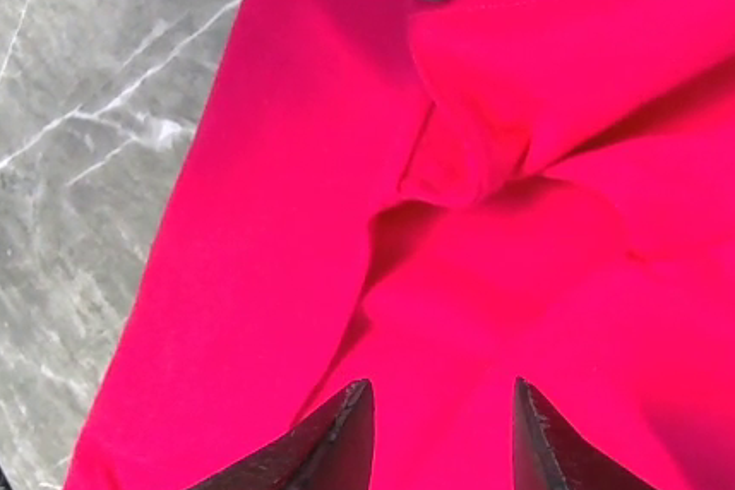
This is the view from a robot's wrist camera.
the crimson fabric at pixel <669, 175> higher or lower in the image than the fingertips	higher
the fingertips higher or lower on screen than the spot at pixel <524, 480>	higher
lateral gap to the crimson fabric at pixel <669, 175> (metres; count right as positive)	0.062
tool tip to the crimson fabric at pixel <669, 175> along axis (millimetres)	68
